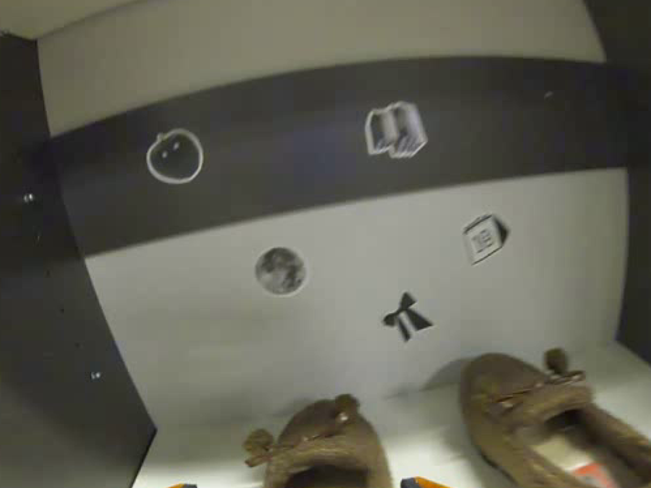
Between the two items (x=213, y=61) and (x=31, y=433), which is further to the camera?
(x=213, y=61)

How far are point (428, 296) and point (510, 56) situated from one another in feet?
0.782

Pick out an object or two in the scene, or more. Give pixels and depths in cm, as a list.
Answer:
- white shelf (424, 412): 31.7 cm

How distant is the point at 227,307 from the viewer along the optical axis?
1.007 feet

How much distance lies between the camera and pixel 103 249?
288 millimetres

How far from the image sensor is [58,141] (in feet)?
0.873

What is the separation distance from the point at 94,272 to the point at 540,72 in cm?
40.9

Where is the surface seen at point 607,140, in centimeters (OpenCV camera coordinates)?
(25.8, -11.6, 30.9)

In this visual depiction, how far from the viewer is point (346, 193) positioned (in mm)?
299

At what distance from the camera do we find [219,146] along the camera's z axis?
0.925ft

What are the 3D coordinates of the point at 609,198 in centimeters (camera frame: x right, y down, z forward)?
(26.4, -5.6, 32.2)

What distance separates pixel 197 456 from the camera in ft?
0.980

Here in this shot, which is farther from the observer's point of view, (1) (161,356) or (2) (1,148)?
(1) (161,356)

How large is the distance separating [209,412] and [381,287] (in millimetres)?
195

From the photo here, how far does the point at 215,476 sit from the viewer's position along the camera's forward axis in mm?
271

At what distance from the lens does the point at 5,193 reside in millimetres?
212

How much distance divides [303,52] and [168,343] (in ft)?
0.902
